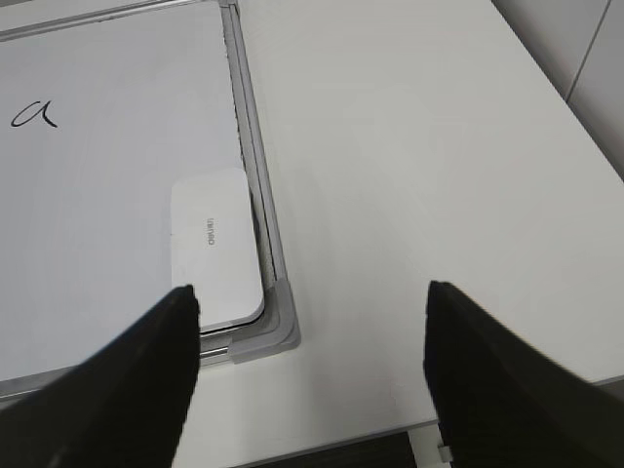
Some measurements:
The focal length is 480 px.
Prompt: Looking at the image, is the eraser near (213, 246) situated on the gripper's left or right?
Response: left

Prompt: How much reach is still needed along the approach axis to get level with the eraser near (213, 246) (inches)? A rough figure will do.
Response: About 9 inches.

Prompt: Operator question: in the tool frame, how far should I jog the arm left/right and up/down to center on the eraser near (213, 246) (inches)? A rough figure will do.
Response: Left 3 inches, then down 4 inches.

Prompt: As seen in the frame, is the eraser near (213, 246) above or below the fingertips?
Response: Above.

